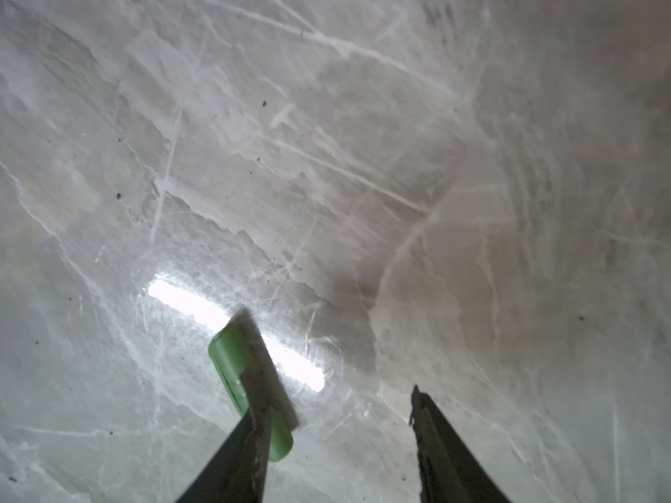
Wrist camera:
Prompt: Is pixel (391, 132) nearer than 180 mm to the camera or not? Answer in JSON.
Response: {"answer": true}

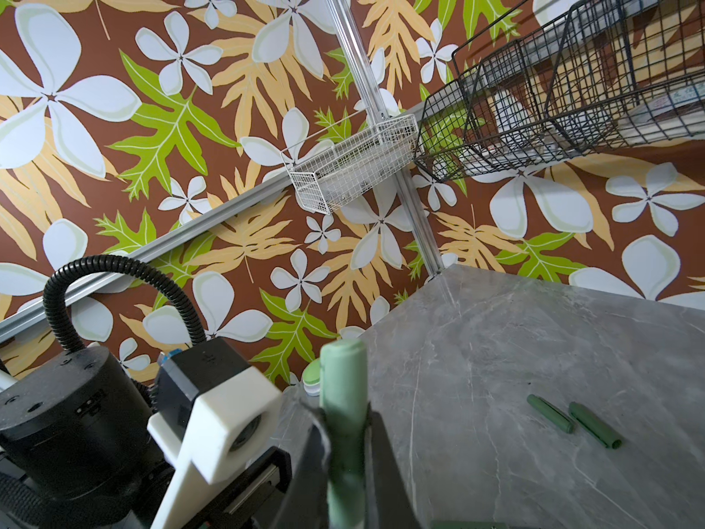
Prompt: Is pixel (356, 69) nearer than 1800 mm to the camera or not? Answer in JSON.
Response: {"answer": true}

